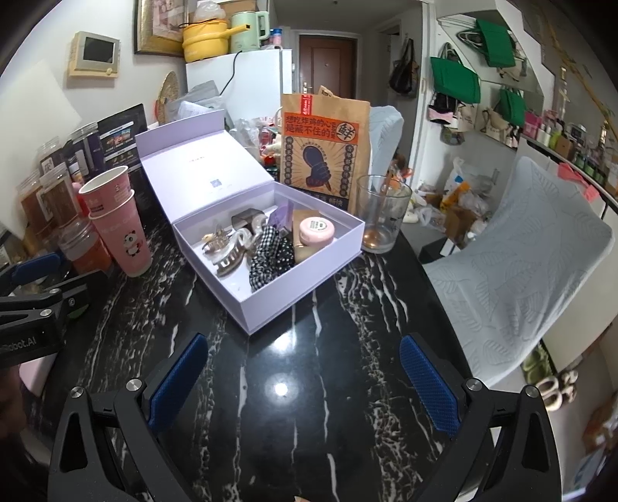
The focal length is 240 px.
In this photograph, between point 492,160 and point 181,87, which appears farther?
point 492,160

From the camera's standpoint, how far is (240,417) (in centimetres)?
19.7

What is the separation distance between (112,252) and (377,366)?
42.1 cm

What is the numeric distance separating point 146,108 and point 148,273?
0.794 metres

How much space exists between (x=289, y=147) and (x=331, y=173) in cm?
9.5

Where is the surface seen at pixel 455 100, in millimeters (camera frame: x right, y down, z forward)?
(1206, -1305, 1278)

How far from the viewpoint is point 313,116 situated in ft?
1.152

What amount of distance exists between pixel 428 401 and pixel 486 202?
2.201 m

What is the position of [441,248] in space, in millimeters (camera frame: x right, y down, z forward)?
(891, -99, 1367)

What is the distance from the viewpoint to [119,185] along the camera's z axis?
0.247 m

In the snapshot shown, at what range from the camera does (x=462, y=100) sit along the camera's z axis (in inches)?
48.38

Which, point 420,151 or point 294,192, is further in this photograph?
point 420,151

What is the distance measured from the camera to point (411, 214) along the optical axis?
5.936 feet

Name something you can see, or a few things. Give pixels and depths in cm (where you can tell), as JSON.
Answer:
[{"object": "glass", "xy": [381, 212]}, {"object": "pale cushioned chair", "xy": [522, 270]}, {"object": "pink round tin", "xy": [317, 231], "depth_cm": 31.8}, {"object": "open lavender box", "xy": [270, 305], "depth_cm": 27.5}, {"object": "paper bag", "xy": [325, 151], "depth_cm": 38.5}, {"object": "black marble table", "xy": [309, 406], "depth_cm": 20.9}]

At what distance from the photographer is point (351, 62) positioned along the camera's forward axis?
2.762 m

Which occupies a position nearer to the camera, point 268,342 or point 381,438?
point 381,438

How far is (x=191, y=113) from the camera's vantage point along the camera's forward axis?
1.765 feet

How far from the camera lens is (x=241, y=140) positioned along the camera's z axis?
1.828ft
